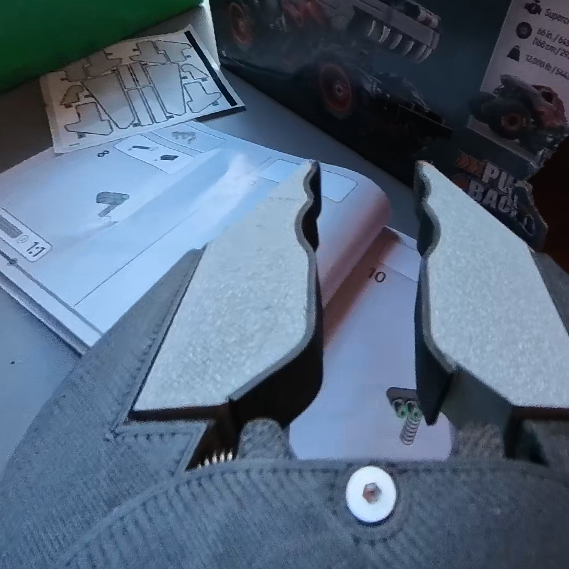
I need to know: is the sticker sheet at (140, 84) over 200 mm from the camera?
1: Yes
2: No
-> 1: Yes
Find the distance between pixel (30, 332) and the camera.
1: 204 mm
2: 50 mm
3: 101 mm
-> 1: 204 mm
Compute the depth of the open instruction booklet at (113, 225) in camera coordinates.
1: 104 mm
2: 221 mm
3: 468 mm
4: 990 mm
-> 2: 221 mm
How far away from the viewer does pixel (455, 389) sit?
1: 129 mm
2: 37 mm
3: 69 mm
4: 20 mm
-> 3: 69 mm
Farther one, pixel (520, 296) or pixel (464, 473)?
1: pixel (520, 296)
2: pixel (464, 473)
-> 1: pixel (520, 296)
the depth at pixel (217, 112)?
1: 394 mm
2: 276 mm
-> 2: 276 mm
